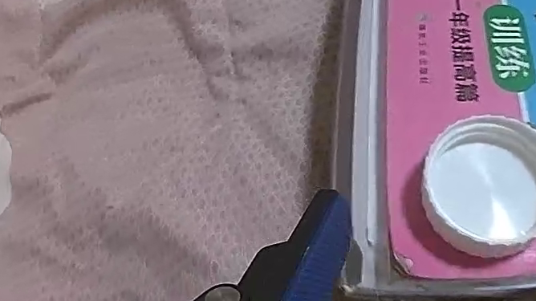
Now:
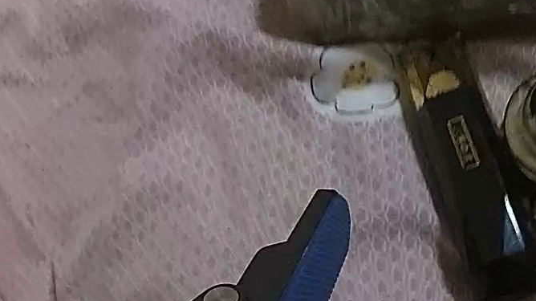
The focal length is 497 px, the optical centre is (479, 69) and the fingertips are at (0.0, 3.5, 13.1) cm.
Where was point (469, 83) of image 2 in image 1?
out of view
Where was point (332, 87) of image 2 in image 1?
out of view
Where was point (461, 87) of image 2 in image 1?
out of view
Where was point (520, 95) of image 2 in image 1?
out of view
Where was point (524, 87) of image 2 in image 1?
out of view
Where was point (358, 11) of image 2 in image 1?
out of view
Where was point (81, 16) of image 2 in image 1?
[115, 221]
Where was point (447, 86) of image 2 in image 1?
out of view
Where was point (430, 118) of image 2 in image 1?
out of view
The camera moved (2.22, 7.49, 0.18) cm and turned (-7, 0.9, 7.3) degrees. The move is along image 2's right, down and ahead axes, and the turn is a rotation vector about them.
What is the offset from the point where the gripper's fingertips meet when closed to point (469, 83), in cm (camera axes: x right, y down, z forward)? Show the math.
In image 1: out of view, so can't triangulate
Depth by eye ≈ 15.4 cm
Right of the camera = (x - centre x) * depth / focal length = (469 - 479) * 15.4 / 497 = -0.3 cm
Down from the camera = (y - centre y) * depth / focal length = (83 - 69) * 15.4 / 497 = 0.4 cm
From the fingertips = (right, down, depth) - fingertips = (-0.3, 0.4, 15.4) - (0.0, 3.5, 13.1) = (-0.3, -3.1, 2.3) cm
Between the fingers? no
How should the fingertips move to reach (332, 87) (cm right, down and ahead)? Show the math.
In image 1: out of view, so can't triangulate
Depth by eye ≈ 15.4 cm
Right of the camera ≈ -4.7 cm
Down from the camera ≈ 0.6 cm
From the fingertips = (right, down, depth) - fingertips = (-4.7, 0.6, 15.4) - (0.0, 3.5, 13.1) = (-4.7, -2.9, 2.3) cm
Between the fingers? no
